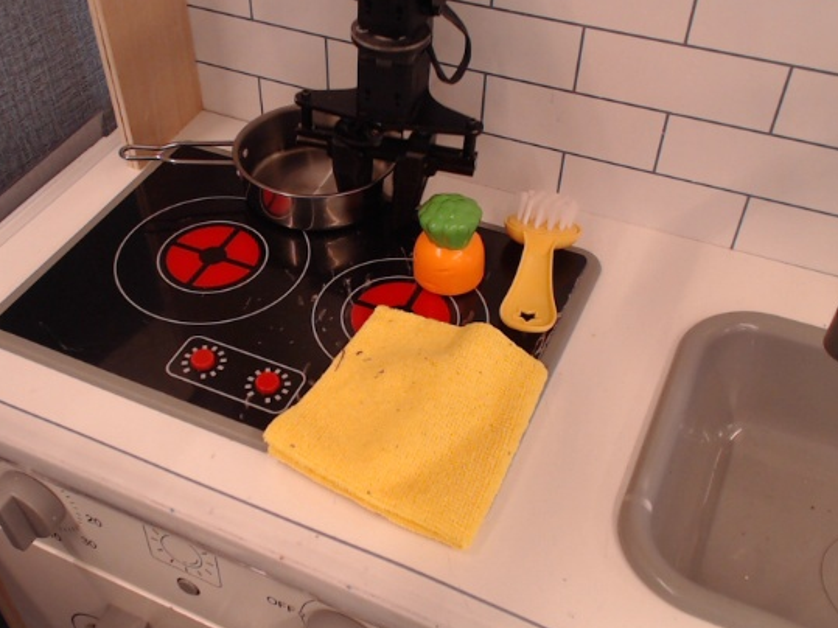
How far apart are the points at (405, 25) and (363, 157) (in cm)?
9.2
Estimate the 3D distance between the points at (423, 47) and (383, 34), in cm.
2.1
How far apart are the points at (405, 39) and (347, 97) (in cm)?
6.2
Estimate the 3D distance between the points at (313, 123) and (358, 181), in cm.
4.0
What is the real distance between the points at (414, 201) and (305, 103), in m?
0.079
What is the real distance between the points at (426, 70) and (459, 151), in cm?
4.7
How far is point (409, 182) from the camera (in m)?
0.514
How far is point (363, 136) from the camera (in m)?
0.519
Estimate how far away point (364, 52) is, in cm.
46.6
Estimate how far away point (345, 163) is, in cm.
51.8
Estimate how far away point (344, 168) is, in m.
0.521
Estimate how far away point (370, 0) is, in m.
0.455
